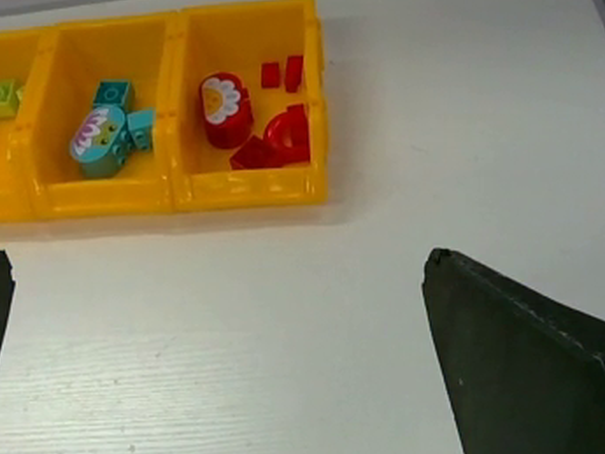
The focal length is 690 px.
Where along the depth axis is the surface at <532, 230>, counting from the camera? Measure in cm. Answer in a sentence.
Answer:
The distance from the camera to the surface at <532, 230> is 53.7 cm.
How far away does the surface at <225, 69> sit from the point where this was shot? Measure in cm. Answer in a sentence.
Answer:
The camera is separated from the surface at <225, 69> by 64.0 cm.
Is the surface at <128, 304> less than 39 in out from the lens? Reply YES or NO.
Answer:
YES
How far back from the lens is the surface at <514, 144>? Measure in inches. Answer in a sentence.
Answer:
The surface at <514, 144> lies at roughly 22.7 in from the camera.
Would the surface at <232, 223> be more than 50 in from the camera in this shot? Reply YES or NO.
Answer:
NO
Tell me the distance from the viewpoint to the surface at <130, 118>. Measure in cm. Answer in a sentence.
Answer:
Measured from the camera, the surface at <130, 118> is 58.5 cm away.
